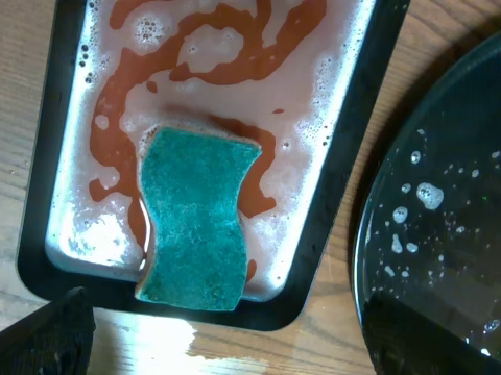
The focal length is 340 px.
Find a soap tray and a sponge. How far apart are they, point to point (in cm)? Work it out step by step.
Soap tray: pixel (39, 208), depth ≈ 21.2 cm
Sponge: pixel (194, 214), depth ≈ 21.2 cm
Offset in the image plane ≈ 9.8 cm
Depth offset = 21.2 - 21.2 = 0.0 cm
Total distance = sqrt(offset in the image plane^2 + depth offset^2) = sqrt(9.8^2 + 0.0^2) = 9.8 cm
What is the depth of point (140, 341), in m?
0.270
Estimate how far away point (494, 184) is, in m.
0.278
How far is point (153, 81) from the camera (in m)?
0.217
